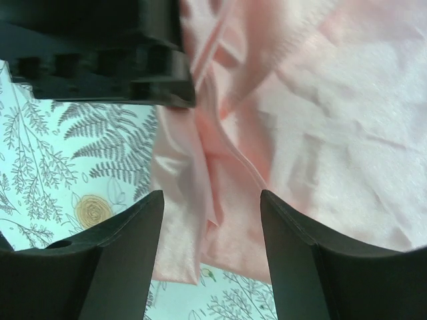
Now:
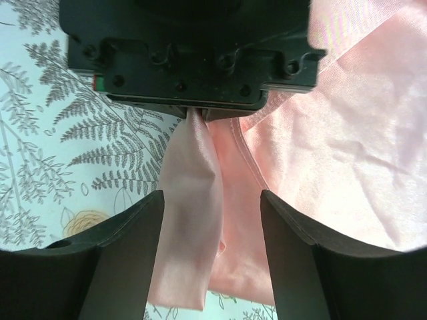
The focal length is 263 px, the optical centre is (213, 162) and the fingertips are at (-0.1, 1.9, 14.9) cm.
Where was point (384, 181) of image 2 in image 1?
[388, 162]
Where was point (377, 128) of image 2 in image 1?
[380, 104]
